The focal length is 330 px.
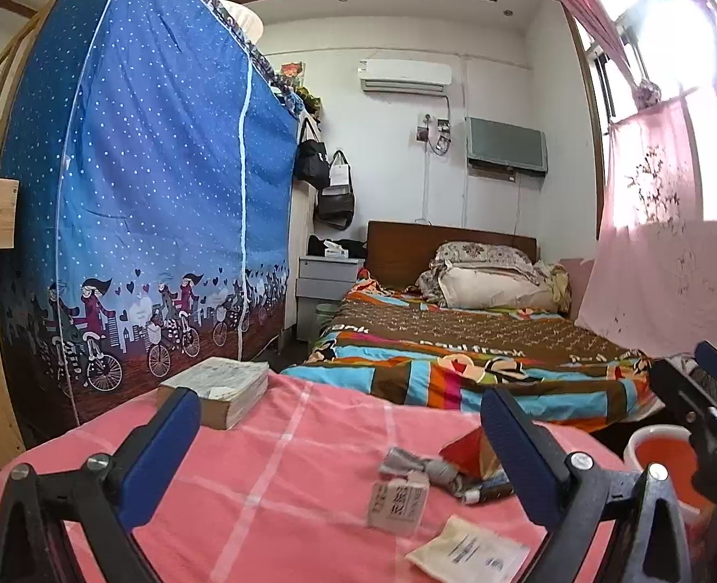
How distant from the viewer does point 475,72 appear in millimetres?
2390

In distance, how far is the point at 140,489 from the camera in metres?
0.06

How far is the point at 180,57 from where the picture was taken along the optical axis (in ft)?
2.21

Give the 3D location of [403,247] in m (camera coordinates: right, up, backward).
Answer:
(0.352, 0.340, -2.511)

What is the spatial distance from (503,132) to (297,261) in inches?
79.59

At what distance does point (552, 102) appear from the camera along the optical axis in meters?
2.04

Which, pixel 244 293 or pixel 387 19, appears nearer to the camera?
pixel 244 293

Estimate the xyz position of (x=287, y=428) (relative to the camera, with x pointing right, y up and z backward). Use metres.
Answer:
(-0.071, -0.138, -0.304)

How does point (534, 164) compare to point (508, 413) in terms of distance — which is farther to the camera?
point (534, 164)

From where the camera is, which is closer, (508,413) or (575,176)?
(508,413)

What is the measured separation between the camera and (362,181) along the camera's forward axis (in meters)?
2.62

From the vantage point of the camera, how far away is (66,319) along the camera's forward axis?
47.3 cm

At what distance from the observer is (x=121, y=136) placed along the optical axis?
1.769 feet

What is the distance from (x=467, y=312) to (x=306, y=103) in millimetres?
1983

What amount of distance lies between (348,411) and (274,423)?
9.2cm

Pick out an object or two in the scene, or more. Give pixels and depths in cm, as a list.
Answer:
- grey crumpled wrapper [420, 465]: 23.9 cm
- flat white sachet [466, 555]: 14.5 cm
- pink checked cloth [247, 491]: 19.9 cm
- thick book [217, 388]: 30.6 cm
- red wrapper [470, 446]: 22.9 cm
- small printed packet [398, 503]: 17.6 cm

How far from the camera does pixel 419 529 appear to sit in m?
0.18

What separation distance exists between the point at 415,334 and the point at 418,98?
2.24 metres
